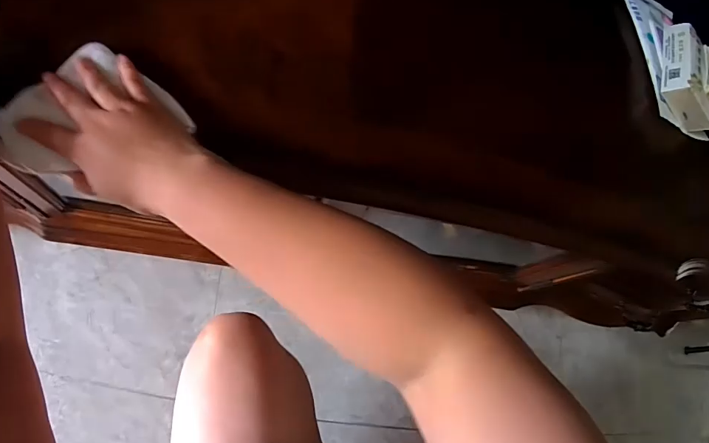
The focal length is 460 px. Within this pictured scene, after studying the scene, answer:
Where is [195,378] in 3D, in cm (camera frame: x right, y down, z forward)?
(-19.9, 19.7, 52.3)

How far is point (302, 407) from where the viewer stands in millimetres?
561

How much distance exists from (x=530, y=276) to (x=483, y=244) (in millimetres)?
133

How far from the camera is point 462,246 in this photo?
0.855 meters

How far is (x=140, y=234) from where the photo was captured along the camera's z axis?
67.8 centimetres

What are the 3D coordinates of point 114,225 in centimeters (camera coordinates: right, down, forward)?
(-38.4, -0.1, 66.2)

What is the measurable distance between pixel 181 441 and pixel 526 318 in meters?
0.800

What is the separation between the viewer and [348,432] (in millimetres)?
818

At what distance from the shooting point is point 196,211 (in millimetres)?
304

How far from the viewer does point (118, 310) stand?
0.775 m

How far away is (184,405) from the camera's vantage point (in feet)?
1.684

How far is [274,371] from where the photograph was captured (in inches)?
21.53

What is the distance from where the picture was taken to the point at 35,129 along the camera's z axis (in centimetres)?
31.8

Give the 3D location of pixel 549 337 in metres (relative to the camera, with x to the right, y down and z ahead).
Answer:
(0.487, 0.258, 1.014)
